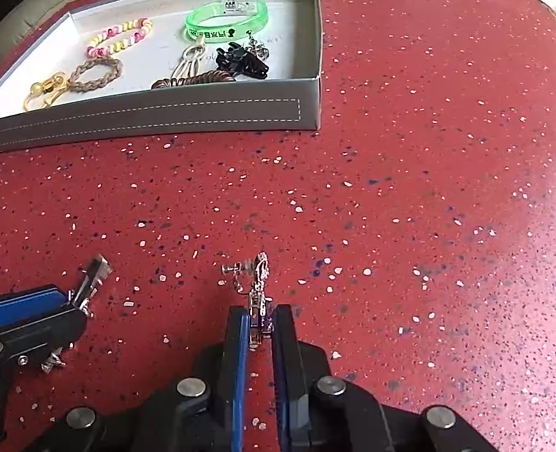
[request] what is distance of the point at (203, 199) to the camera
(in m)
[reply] 0.185
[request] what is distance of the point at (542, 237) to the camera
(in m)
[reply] 0.155
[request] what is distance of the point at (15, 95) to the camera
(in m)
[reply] 0.267
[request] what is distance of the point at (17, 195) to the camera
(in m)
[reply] 0.204
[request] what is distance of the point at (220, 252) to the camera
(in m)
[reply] 0.167
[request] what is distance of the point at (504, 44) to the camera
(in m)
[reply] 0.264
